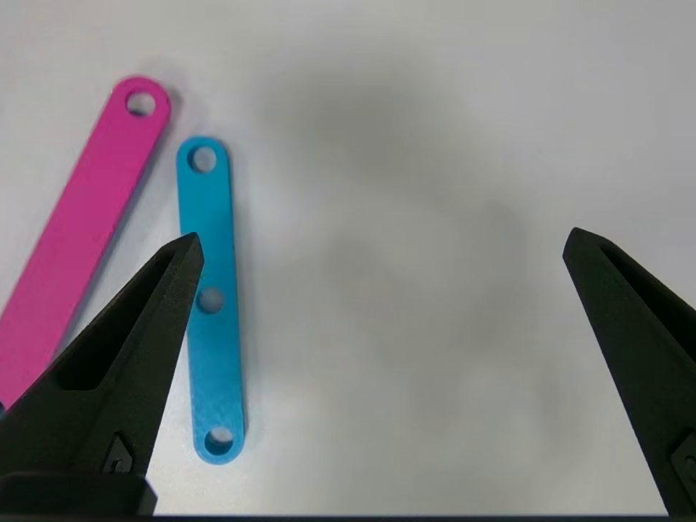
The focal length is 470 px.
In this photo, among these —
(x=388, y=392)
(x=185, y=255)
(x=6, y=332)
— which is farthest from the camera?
(x=388, y=392)

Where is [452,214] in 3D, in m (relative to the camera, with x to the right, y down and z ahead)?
(0.042, -0.019, 0.192)

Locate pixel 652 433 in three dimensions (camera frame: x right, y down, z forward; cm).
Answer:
(5.9, 3.3, 9.0)

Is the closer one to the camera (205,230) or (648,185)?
(205,230)

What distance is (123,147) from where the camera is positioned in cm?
15.8

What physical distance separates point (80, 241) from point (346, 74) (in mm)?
114

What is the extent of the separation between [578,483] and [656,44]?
197mm

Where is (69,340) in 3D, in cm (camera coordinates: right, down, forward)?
(-9.8, 2.8, 16.5)

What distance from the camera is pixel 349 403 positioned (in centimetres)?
18.3

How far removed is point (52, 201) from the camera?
16.6 centimetres

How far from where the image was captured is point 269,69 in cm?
18.0

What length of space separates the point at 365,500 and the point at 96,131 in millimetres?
166

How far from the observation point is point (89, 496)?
60 millimetres

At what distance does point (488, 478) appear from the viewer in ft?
0.63

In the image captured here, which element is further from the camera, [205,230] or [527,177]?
[527,177]

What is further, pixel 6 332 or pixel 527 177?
pixel 527 177

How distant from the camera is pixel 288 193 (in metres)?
0.18

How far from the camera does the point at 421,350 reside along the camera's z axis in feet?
0.62

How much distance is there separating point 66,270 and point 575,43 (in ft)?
0.72

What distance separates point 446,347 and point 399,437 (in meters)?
0.04

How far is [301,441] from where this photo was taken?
17.9cm

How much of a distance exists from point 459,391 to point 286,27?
158 mm

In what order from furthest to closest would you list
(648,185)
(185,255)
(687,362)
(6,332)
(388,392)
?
(648,185)
(388,392)
(6,332)
(185,255)
(687,362)
